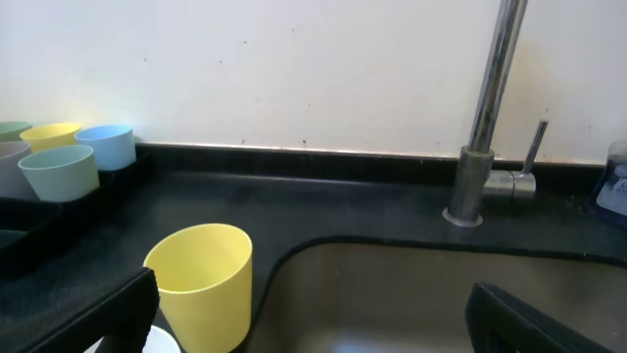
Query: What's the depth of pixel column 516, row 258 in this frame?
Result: 0.360 m.
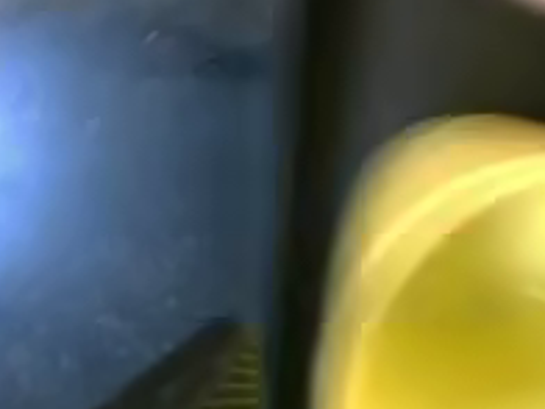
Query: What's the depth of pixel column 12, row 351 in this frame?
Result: 0.215 m.
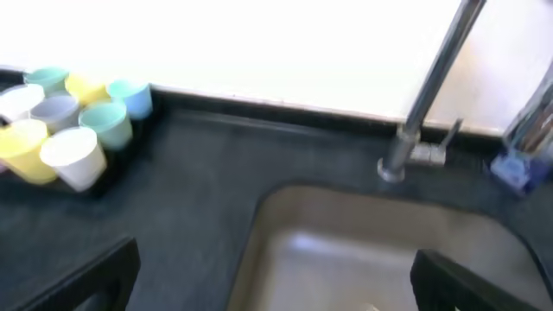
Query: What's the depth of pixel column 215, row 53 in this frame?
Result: 0.533 m.
